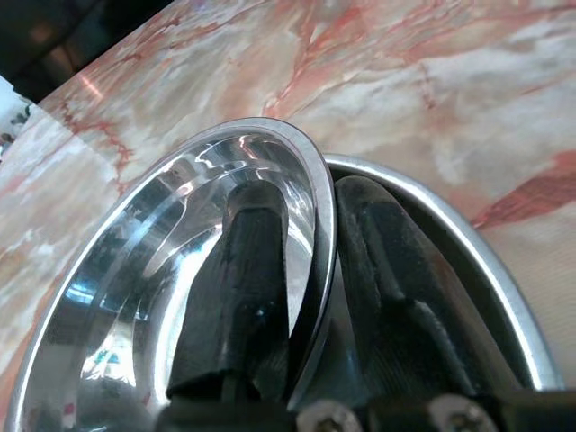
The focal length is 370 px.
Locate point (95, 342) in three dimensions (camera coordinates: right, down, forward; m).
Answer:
(-0.085, 0.057, 0.160)

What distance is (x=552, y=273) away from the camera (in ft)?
0.356

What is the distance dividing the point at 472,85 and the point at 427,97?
0.021m

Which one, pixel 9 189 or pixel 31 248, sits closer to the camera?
pixel 31 248

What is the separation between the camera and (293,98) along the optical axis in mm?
257

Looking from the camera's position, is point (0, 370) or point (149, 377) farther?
point (0, 370)

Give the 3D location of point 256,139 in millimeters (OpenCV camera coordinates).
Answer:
(-12, -28, 138)

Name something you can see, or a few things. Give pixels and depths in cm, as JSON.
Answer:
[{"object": "plate", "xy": [468, 244], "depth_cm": 10.8}]

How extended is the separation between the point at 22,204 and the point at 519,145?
1.600ft

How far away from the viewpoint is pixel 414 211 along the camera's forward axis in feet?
0.413

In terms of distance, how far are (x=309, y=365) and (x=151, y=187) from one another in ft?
0.414

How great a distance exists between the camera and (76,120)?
0.511 meters

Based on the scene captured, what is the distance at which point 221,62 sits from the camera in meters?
0.365

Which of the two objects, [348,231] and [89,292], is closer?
[348,231]

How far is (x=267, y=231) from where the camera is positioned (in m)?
0.071

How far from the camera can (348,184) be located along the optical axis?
9.5 cm

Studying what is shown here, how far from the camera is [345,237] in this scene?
0.079m

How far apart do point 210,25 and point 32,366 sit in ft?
1.417
